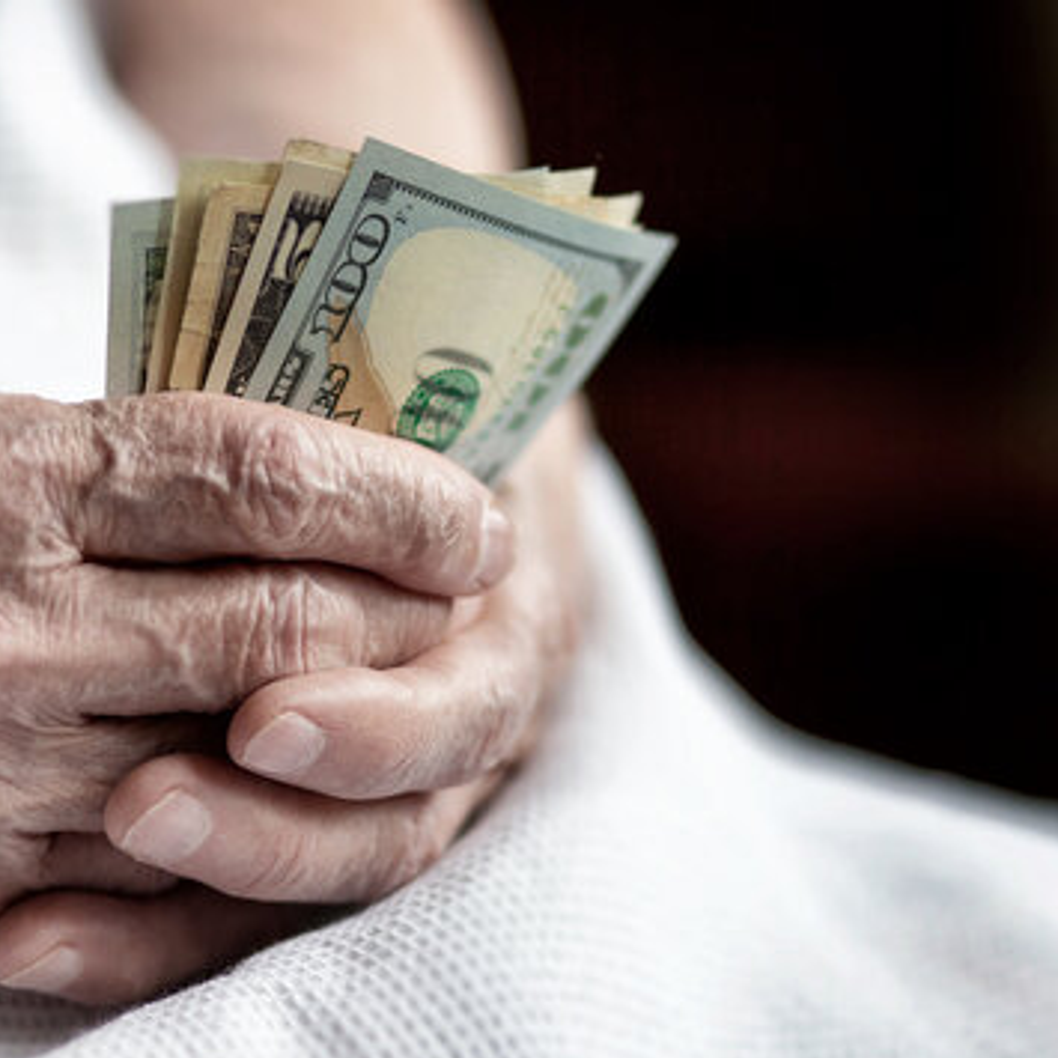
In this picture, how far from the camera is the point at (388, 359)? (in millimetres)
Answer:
approx. 402 mm
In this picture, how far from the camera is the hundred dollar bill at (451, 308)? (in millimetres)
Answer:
approx. 406 mm
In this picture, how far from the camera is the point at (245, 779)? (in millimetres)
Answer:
approx. 380 mm
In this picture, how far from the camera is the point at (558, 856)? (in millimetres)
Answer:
approx. 410 mm
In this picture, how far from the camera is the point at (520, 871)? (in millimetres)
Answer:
approx. 402 mm
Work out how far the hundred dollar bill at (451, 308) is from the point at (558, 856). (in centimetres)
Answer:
approx. 10.9 cm
